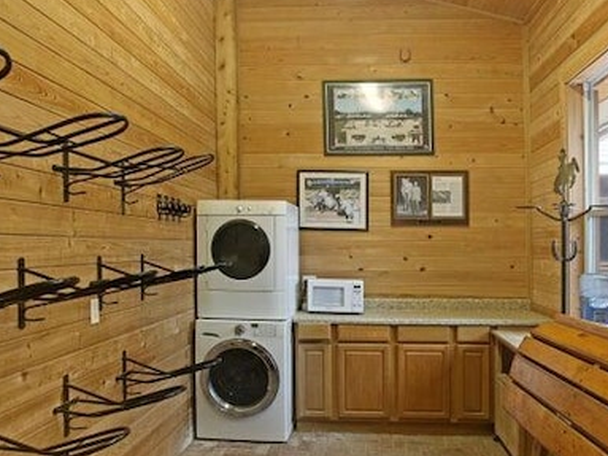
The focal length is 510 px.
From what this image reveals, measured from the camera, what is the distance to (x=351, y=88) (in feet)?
14.1

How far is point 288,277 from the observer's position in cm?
378

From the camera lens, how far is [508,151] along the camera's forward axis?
413 centimetres

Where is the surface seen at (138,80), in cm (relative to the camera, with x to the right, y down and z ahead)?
(-88, -79, 289)

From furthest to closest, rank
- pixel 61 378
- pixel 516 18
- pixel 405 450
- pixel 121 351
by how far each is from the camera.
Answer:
1. pixel 516 18
2. pixel 405 450
3. pixel 121 351
4. pixel 61 378

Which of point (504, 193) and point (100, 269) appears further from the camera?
point (504, 193)

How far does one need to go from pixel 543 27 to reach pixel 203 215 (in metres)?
2.86

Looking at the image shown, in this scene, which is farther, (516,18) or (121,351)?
(516,18)

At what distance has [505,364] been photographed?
133 inches

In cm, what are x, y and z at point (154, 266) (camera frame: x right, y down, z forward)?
(-85, 22, 307)

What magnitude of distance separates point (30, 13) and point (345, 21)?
2.85m

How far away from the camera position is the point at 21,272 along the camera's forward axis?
1885mm

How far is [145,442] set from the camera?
2996mm

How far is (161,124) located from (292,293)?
5.13ft

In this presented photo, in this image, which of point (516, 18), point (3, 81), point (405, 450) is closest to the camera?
point (3, 81)

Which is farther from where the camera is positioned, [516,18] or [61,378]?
[516,18]

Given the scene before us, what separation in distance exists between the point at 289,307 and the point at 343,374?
633 millimetres

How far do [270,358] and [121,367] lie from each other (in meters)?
1.17

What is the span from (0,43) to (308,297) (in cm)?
265

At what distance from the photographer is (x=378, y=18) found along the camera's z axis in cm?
428

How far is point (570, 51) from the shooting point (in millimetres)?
3211

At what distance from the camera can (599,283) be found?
2.32m

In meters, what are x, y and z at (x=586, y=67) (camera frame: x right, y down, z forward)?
(1.73, -0.98, 3.00)
